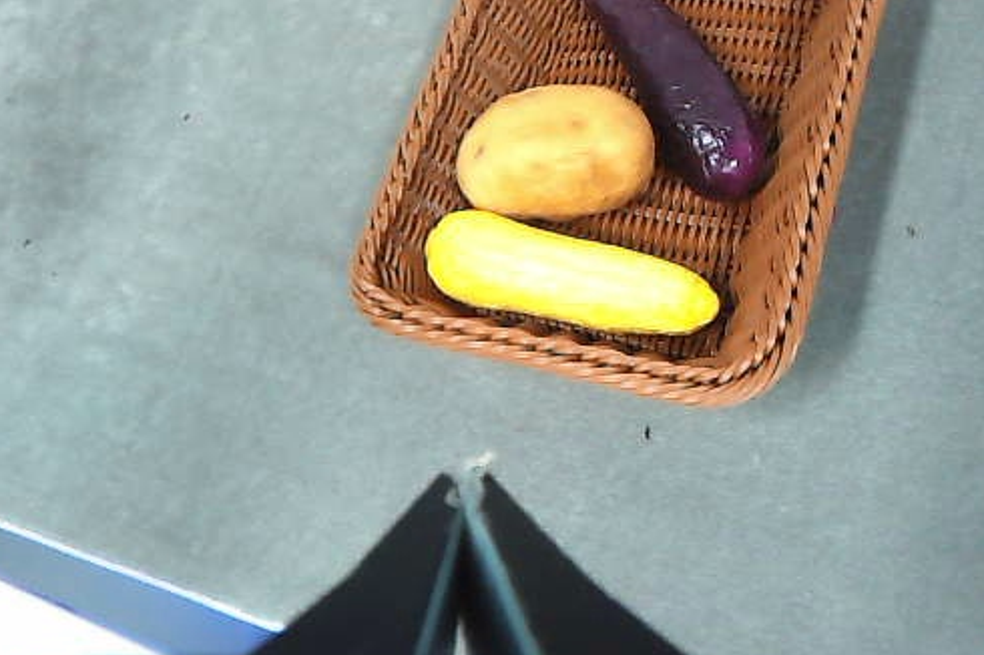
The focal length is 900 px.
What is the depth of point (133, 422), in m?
0.475
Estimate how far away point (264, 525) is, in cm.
43.3
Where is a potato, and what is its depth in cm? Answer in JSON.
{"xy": [557, 151], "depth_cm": 39.2}
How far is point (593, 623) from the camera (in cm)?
8.7
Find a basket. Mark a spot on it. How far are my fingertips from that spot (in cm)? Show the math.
Where the fingertips would meet: at (475, 491), depth ≈ 13.4 cm
Basket: at (420, 217), depth ≈ 42.5 cm
Ahead = object depth − fingertip depth = 42.5 − 13.4 = 29.1 cm
Right of the fingertips ≈ -2.6 cm
Down from the fingertips ≈ -7.2 cm
Distance = √(ahead² + right² + down²) = √(29.1² + (-2.6)² + (-7.2)²) = 30.1 cm
